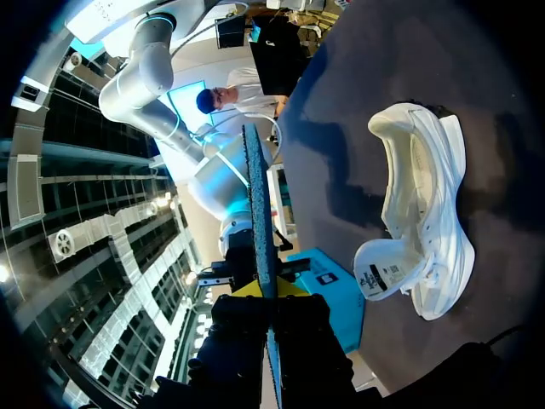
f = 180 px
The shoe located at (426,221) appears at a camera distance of 0.11 meters.
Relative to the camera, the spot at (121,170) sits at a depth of 3.87 meters.
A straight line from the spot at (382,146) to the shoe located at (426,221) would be 0.21 meters long.
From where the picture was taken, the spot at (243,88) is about 1.18 meters away.
